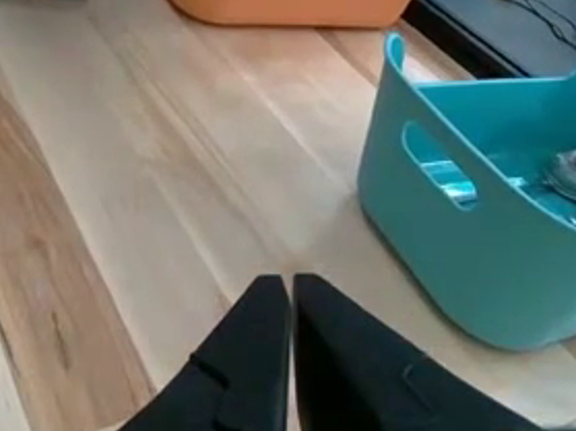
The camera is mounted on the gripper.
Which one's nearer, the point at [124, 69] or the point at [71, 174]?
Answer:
point at [71, 174]
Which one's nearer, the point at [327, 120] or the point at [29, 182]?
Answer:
point at [29, 182]
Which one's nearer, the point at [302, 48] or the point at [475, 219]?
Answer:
point at [475, 219]
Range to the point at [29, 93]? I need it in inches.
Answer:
13.0
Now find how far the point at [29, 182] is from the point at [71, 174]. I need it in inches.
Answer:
0.7
